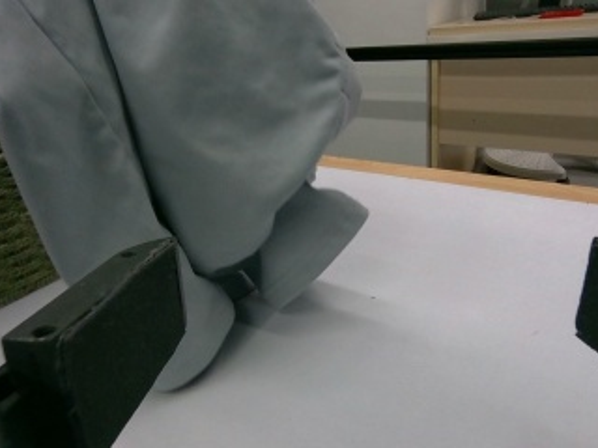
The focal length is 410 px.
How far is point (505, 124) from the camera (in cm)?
146.6
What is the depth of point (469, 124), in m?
1.536
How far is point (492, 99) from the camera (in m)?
1.452
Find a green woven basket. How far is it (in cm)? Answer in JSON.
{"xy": [0, 267], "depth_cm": 34.4}
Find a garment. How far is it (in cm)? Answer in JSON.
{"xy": [174, 103], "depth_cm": 20.4}
